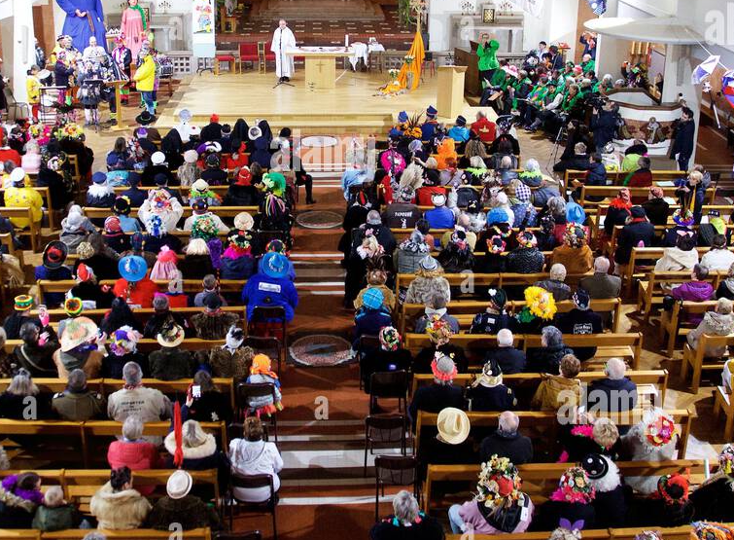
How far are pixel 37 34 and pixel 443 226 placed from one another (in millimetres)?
17389

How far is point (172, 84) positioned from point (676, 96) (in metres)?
11.6

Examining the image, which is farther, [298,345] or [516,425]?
[298,345]

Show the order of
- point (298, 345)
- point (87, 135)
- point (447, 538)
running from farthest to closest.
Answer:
point (87, 135)
point (298, 345)
point (447, 538)

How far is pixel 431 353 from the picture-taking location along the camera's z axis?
8.63 meters

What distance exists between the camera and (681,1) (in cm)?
1699

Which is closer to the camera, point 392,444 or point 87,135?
point 392,444

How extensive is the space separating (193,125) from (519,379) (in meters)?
12.2

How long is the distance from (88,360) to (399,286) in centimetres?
366

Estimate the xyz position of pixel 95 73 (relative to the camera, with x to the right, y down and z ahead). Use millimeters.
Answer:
(-5940, -4294, 19867)

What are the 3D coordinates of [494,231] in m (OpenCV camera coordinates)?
(1.52, -0.47, 11.19)

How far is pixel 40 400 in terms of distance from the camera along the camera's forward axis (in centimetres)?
789

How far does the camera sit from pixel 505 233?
444 inches

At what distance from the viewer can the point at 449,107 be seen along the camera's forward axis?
62.6 ft

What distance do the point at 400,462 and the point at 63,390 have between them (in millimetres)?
2980

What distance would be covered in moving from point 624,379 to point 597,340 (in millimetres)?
1535

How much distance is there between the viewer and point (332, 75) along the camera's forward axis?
2149 centimetres

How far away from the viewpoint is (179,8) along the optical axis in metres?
24.4

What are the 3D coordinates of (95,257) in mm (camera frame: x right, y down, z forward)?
(-3037, -141, 10299)

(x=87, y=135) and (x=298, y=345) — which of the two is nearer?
(x=298, y=345)

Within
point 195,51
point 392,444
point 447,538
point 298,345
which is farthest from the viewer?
point 195,51

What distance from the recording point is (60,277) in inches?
407

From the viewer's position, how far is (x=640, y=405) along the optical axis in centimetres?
861
